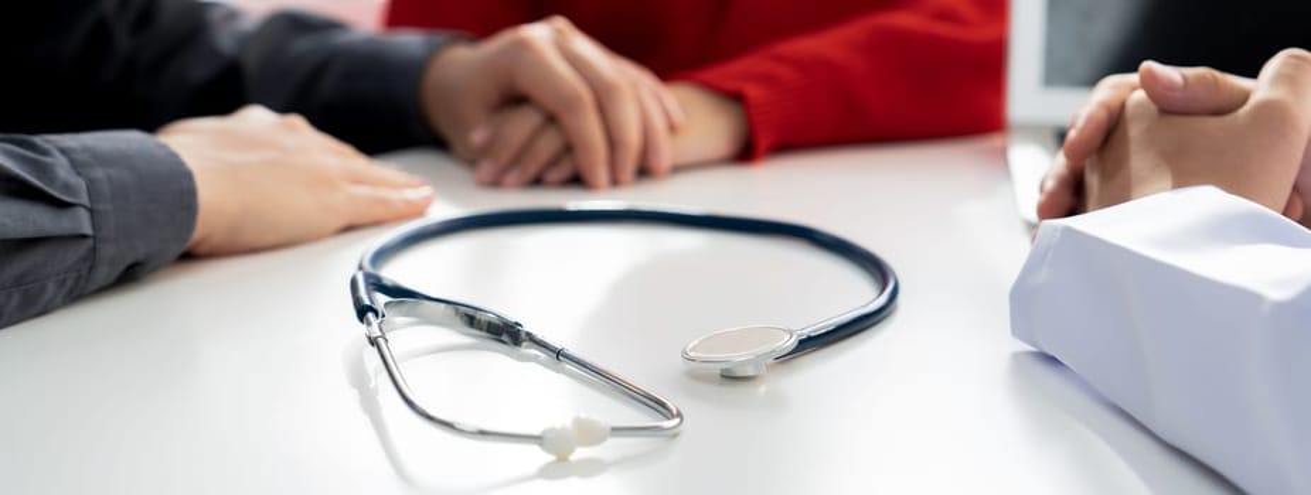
Measured from the camera, the closer of the stethoscope at (x=508, y=331) and the stethoscope tubing at (x=678, y=219) is the stethoscope.
The stethoscope at (x=508, y=331) and the stethoscope chest piece at (x=741, y=350) are 0.113 meters apart.
Tip to tip, the stethoscope chest piece at (x=741, y=350) measures about 0.053 meters.
